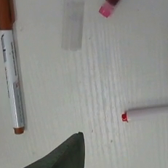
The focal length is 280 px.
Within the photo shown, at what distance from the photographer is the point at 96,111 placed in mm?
265

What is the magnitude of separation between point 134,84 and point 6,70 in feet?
0.390

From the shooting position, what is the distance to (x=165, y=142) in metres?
0.247

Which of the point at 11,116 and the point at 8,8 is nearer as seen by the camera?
the point at 8,8

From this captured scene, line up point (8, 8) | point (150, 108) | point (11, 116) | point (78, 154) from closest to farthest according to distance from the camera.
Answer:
point (78, 154) → point (150, 108) → point (8, 8) → point (11, 116)

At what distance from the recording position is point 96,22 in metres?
0.248

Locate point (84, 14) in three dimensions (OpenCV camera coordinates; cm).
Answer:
(0.1, -5.9, 25.0)

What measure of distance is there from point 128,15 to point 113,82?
0.192 feet

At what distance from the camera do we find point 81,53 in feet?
0.848

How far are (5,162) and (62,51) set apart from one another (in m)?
0.139

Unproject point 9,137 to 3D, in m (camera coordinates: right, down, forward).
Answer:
(-0.076, 0.055, 0.305)

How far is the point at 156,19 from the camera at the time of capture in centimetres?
23.0

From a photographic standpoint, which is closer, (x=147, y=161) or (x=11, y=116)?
(x=147, y=161)

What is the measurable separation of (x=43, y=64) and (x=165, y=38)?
114 millimetres

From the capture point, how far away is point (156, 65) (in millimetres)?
237

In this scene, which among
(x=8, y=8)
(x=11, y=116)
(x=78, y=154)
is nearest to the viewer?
(x=78, y=154)

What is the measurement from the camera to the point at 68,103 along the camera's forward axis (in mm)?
273

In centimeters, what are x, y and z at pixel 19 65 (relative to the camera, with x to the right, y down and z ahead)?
(-5.9, -1.7, 28.2)

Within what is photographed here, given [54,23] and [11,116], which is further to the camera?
[11,116]

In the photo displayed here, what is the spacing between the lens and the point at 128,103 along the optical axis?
25.2 cm

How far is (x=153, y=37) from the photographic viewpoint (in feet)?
0.765

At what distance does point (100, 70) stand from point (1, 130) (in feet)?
0.410

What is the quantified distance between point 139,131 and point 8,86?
130 mm
